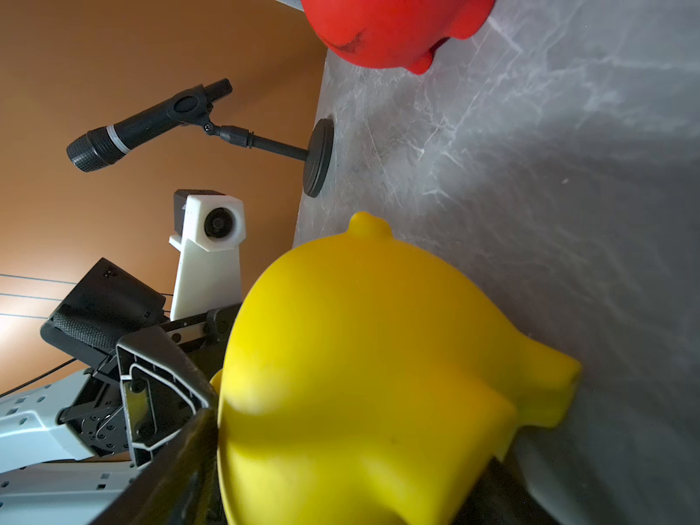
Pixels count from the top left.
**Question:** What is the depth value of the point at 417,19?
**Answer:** Depth: 0.147 meters.

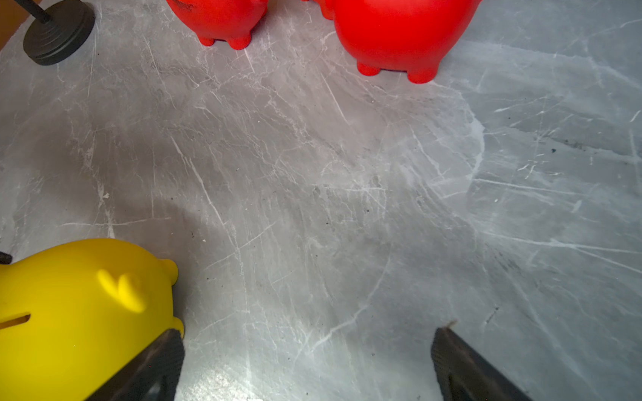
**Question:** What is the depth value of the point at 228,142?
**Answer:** Depth: 0.259 meters.

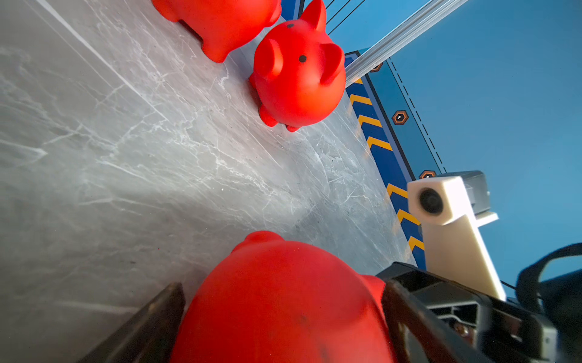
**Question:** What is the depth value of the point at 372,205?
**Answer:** Depth: 0.457 meters.

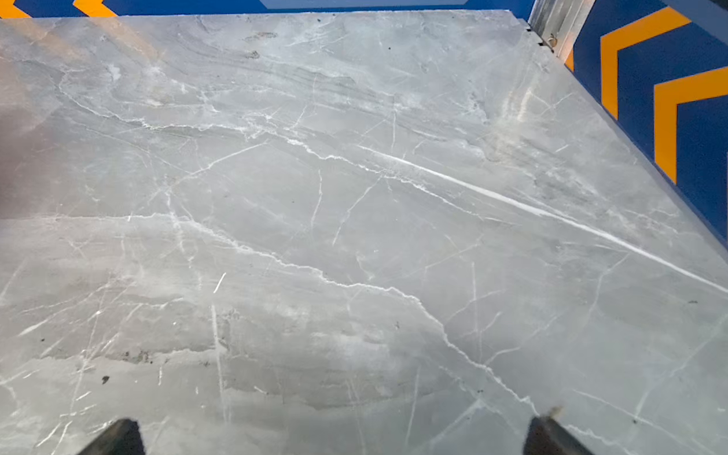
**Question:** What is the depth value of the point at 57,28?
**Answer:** Depth: 0.335 meters.

